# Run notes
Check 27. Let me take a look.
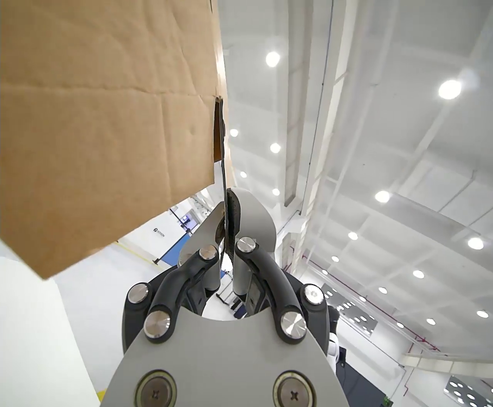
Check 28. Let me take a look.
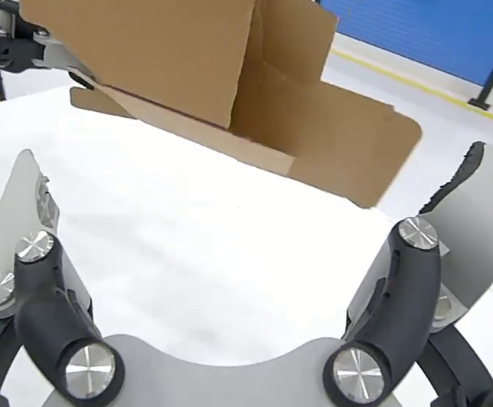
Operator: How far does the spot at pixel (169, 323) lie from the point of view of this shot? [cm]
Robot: 34
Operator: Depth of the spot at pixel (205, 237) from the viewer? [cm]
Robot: 41
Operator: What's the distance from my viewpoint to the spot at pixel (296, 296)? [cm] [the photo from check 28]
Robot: 38
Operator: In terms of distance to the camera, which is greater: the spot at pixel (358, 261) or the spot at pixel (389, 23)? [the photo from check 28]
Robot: spot at pixel (389, 23)
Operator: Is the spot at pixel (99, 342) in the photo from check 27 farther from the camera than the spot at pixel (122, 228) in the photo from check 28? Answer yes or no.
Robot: Yes.
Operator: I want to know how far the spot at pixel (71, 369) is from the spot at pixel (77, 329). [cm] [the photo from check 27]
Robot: 143
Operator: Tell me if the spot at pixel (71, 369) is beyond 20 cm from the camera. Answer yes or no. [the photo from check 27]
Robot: Yes.
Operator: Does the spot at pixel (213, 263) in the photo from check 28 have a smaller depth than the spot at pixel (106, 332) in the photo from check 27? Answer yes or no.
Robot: Yes.
